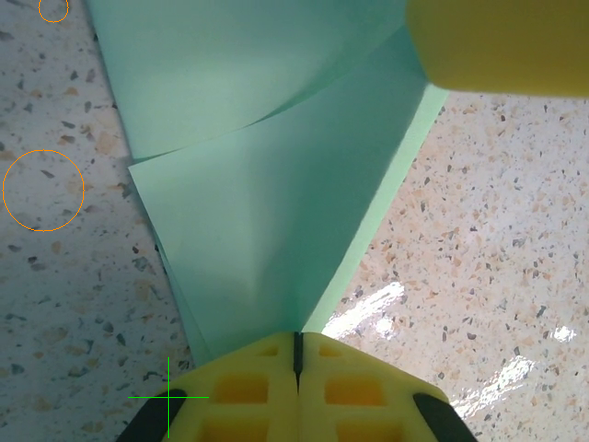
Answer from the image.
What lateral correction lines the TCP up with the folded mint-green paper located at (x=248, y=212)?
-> Left by 14 millimeters
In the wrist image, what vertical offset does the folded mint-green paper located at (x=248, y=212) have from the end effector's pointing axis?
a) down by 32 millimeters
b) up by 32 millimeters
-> b)
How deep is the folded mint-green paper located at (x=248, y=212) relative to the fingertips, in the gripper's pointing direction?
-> 17 millimeters
